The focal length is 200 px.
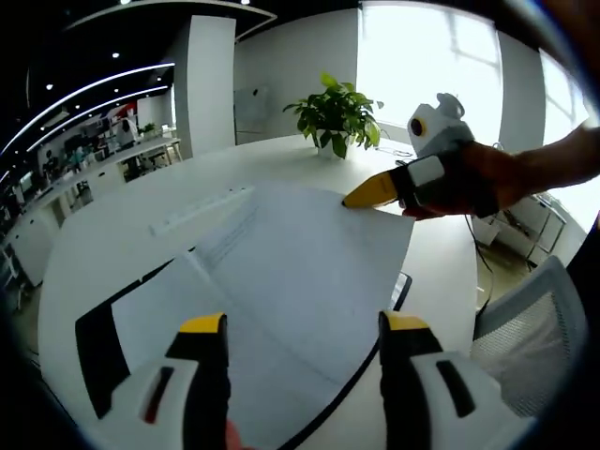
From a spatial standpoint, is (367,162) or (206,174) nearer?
(206,174)

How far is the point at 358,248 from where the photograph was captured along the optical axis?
17.4 centimetres

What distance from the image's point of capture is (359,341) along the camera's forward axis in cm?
17.7

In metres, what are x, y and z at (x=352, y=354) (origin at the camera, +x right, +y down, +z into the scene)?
(0.051, 0.134, 0.168)

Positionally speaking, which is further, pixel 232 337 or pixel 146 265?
pixel 146 265

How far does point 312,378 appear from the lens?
0.488 feet

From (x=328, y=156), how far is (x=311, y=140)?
0.517 meters

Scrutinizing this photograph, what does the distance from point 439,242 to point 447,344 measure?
23.4 cm

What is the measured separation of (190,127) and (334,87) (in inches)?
89.66

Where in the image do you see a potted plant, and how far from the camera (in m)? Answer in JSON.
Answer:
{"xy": [335, 114], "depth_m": 0.659}

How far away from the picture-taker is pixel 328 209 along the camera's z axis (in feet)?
0.623

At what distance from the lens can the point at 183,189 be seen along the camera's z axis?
1.726 ft

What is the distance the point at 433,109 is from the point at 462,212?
4.63 inches

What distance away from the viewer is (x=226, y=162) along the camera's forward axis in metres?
0.750

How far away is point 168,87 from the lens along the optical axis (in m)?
4.292

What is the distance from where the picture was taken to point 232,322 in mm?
196

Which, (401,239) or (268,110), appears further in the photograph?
(268,110)

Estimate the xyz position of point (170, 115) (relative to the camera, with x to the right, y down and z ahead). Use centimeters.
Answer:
(-437.4, -362.0, 468.9)
